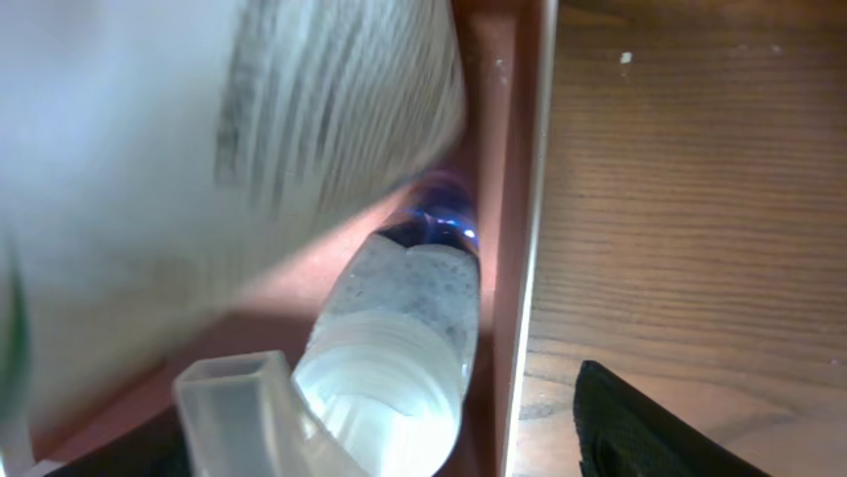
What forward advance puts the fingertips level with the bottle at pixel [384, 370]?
0.4 inches
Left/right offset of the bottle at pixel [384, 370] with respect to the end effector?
0.3 inches left
